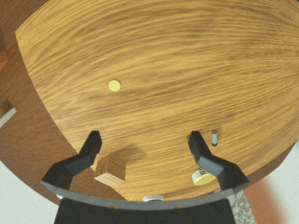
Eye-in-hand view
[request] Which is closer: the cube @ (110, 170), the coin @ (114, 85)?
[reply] the coin
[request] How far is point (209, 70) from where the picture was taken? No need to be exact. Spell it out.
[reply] nineteen centimetres
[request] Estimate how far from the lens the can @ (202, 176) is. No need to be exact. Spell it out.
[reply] thirty-two centimetres
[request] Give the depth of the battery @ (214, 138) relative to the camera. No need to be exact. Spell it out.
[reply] twenty-six centimetres
